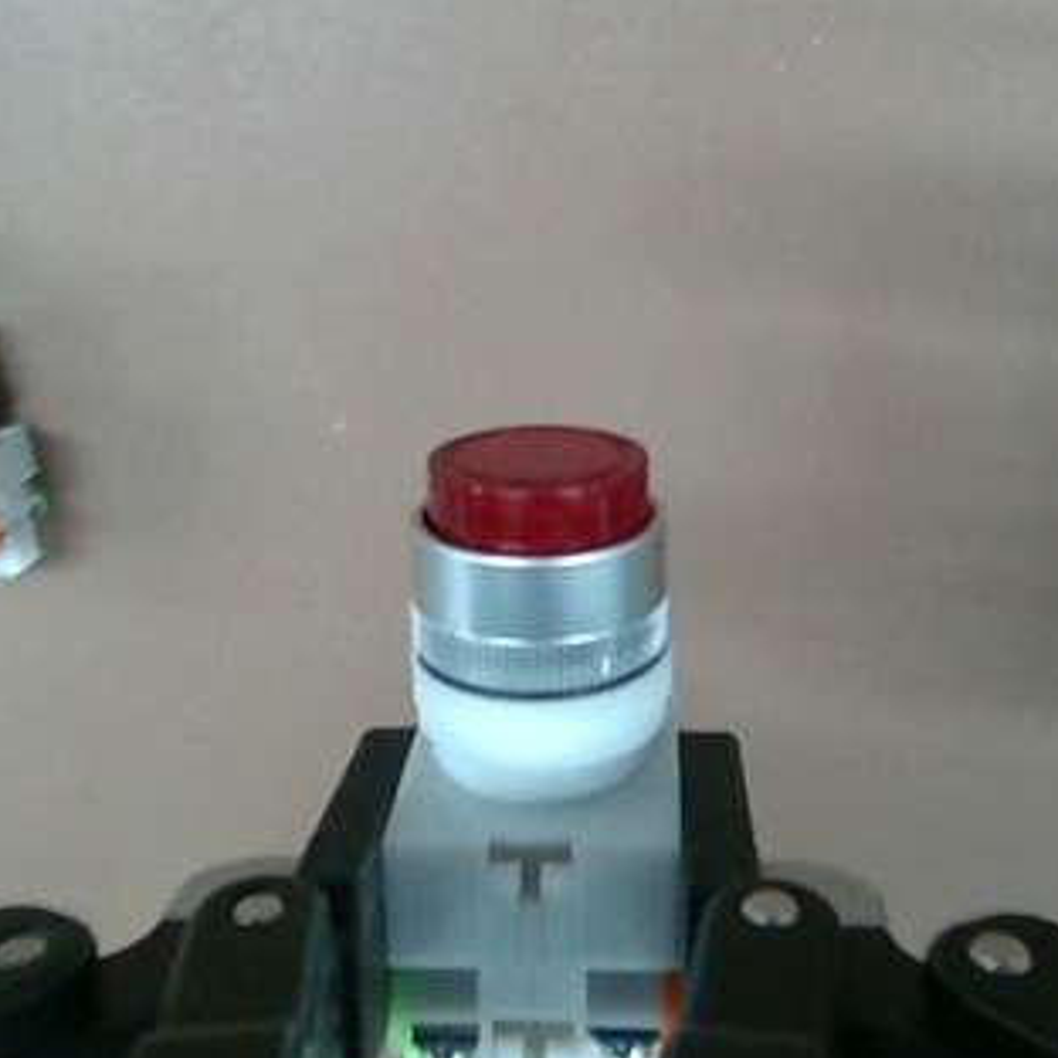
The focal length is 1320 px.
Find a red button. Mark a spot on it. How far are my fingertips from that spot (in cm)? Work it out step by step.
Where the fingertips would meet: pixel (545, 853), depth ≈ 16.4 cm
Red button: pixel (523, 493), depth ≈ 13.0 cm
Ahead = object depth − fingertip depth = 13.0 − 16.4 = -3.4 cm
Right of the fingertips ≈ 0.0 cm
Down from the fingertips ≈ -4.9 cm
Total distance = √(ahead² + right² + down²) = √((-3.4)² + 0.0² + (-4.9)²) = 6.0 cm
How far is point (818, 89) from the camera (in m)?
0.313
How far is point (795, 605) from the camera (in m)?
0.339
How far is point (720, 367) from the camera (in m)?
0.327
